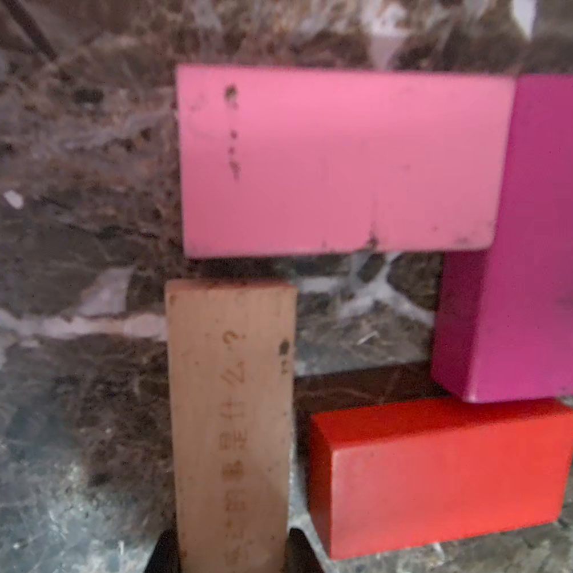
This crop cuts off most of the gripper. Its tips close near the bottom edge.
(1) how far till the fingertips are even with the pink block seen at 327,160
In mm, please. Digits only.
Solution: 11
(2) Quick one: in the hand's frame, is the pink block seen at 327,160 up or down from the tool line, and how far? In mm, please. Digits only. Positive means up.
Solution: 83
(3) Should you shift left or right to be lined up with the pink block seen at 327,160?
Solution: right
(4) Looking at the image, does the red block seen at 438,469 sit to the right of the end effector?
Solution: yes
